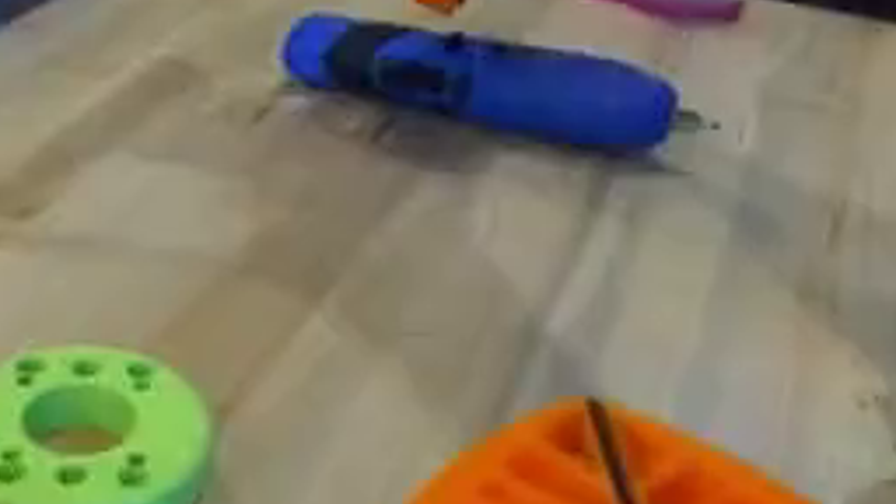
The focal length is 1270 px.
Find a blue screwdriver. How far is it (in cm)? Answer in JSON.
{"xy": [558, 96], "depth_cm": 64.2}
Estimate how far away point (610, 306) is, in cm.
54.4
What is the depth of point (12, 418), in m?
0.422
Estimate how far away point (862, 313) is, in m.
0.559
